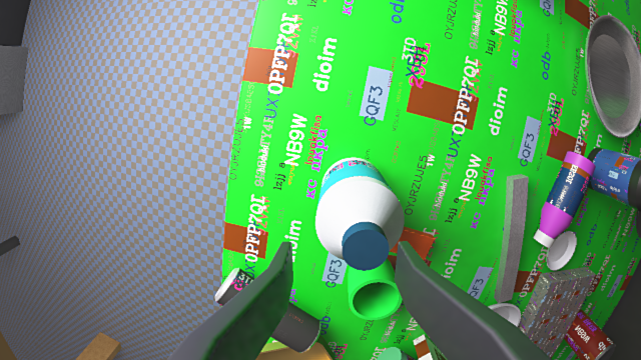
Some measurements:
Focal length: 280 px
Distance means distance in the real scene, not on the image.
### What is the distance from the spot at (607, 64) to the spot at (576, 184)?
20.9 cm

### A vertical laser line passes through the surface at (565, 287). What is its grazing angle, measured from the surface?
90°

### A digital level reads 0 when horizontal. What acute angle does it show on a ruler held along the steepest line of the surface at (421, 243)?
0°

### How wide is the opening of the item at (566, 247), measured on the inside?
6.3 cm

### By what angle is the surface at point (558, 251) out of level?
1°

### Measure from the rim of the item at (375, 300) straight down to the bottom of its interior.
5.5 cm

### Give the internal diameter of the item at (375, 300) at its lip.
5.0 cm

